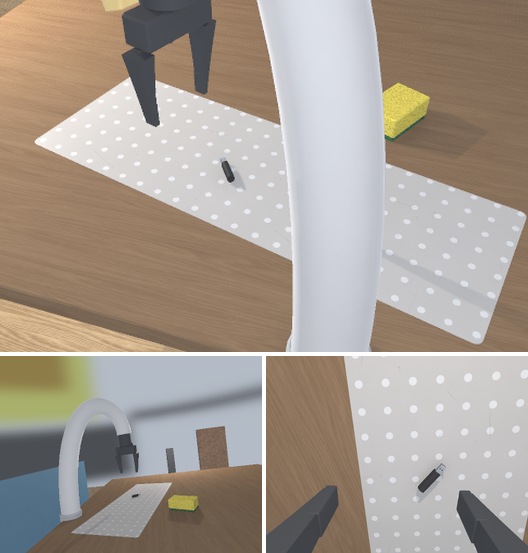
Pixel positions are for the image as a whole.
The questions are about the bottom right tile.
Looking at pixel (428, 538) and the plug at (431, 478), the one further back is pixel (428, 538).
The z-distance from the camera to pixel (440, 459) is 25.3 centimeters.
From the plug at (431, 478) to pixel (283, 472) it is 20.7 centimeters.
The picture puts pixel (464, 359) at a depth of 21.2 centimeters.
The camera depth at pixel (434, 497) is 27.3 centimeters.
